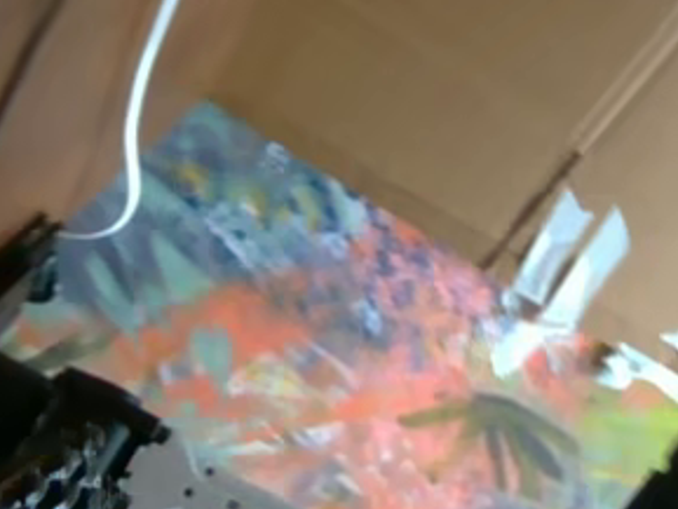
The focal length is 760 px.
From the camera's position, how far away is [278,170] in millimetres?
1075

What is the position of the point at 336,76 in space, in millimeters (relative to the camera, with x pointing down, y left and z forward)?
(-223, 1, 950)

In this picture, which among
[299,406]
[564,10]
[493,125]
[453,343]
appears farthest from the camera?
[299,406]

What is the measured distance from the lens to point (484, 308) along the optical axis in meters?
1.13

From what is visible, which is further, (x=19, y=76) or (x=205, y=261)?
(x=205, y=261)

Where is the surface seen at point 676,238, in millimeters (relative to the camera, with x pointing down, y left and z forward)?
(-21, -455, 979)

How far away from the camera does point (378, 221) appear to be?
108.6 centimetres

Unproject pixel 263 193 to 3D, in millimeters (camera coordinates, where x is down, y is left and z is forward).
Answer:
(-88, 102, 1101)

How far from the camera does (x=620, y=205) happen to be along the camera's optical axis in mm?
969

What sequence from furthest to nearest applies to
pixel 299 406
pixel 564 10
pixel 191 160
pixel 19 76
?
pixel 299 406 → pixel 191 160 → pixel 564 10 → pixel 19 76

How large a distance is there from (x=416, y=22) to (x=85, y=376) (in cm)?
56.4

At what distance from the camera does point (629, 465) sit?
1.24 metres

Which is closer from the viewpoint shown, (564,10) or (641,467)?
(564,10)

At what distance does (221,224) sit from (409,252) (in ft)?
0.91

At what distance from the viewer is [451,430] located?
50.46 inches

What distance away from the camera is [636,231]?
98.4 cm

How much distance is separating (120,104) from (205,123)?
0.41 metres

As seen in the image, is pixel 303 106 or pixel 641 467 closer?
pixel 303 106

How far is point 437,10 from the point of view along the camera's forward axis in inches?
34.44

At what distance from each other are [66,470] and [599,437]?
1.26 meters

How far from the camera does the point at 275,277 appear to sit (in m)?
1.18

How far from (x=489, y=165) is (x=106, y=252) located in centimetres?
59.6

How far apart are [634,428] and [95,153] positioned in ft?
3.07
